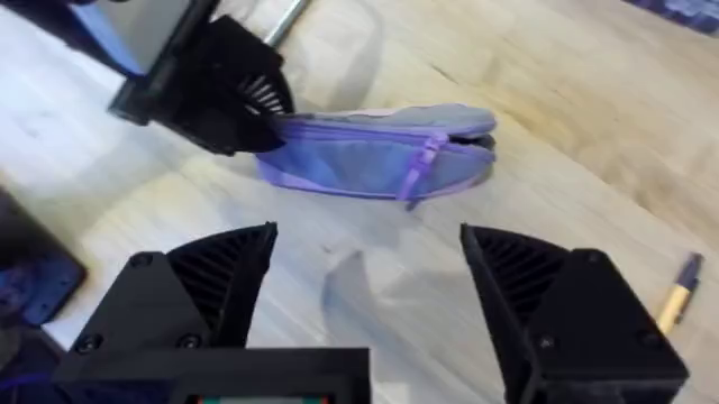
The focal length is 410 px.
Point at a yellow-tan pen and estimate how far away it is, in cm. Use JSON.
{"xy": [677, 294], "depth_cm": 35.6}
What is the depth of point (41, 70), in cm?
46.4
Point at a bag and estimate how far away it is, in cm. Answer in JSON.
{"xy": [360, 157], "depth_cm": 32.8}
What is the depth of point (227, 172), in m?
0.42
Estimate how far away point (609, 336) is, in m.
0.11
